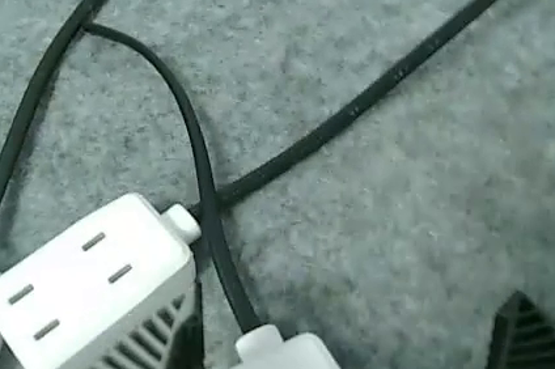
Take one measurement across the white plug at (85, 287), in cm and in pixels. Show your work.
Actual size ≈ 5.6 cm
Edges: (4, 340), (191, 219)
Apparent size = √((191 - 4)² + (340 - 219)²) = 223 px
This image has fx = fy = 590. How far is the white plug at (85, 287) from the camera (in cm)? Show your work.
Distance = focal length · actual size / apparent size = 590 · 5.6 / 223 = 14.8 cm
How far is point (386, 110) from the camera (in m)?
0.187
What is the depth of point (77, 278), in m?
0.150
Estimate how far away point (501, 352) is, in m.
0.101
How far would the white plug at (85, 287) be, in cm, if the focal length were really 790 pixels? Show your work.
Distance = focal length · actual size / apparent size = 790 · 5.6 / 223 = 19.8 cm
